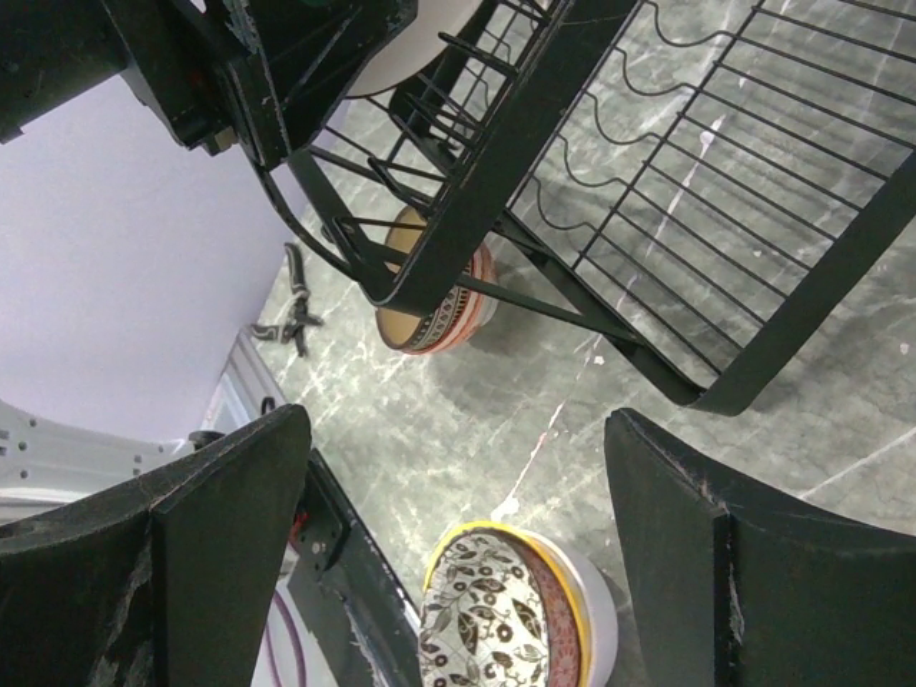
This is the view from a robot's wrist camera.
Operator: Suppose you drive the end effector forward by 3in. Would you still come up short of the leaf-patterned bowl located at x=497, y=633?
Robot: No
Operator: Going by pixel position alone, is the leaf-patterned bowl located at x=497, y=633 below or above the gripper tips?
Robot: Below
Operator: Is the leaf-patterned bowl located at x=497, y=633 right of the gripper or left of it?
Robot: Right
